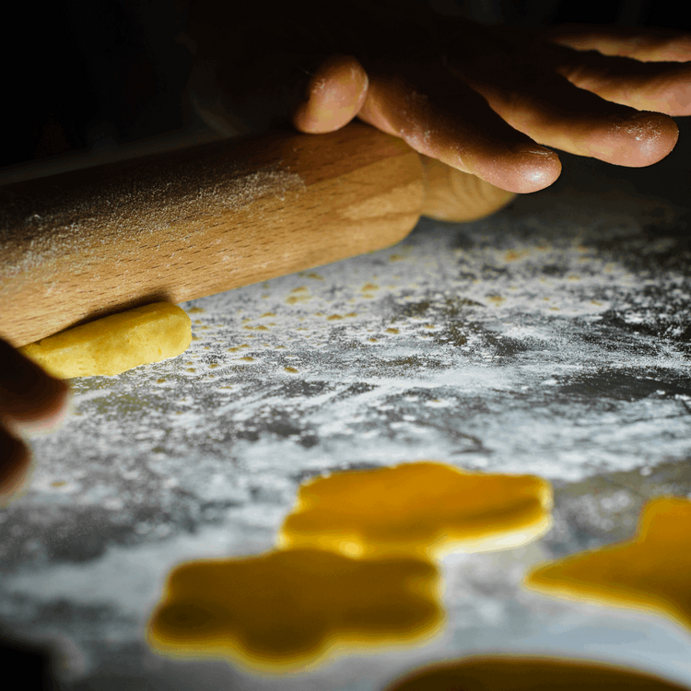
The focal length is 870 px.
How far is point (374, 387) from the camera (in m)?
0.28
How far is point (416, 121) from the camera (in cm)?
30.6
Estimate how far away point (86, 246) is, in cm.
28.1
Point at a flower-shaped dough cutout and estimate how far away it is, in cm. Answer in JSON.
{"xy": [295, 606], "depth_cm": 21.1}
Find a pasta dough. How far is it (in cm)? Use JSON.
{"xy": [115, 343], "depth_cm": 28.4}
